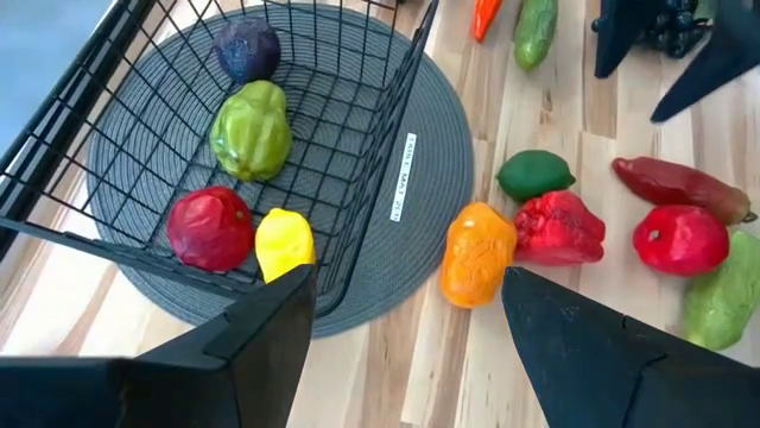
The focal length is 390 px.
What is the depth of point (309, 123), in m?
0.391
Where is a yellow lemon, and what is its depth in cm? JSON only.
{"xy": [283, 243], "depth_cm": 30.1}
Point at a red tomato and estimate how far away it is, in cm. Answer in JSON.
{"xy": [209, 226], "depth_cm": 28.8}
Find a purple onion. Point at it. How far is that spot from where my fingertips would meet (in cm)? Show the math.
Where the fingertips would meet: at (418, 285), depth: about 11.0 cm
Purple onion: at (247, 50), depth: about 34.9 cm
Forward = object depth - fingertip depth = 34.9 - 11.0 = 23.9 cm
Right of the fingertips: about -13.3 cm
Down from the fingertips: about -17.2 cm
Straight-line distance = sqrt(forward^2 + right^2 + down^2) = sqrt(23.9^2 + (-13.3)^2 + (-17.2)^2) = 32.3 cm
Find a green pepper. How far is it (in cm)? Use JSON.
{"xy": [253, 128], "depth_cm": 31.7}
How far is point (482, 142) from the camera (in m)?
0.399
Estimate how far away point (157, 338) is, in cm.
31.4
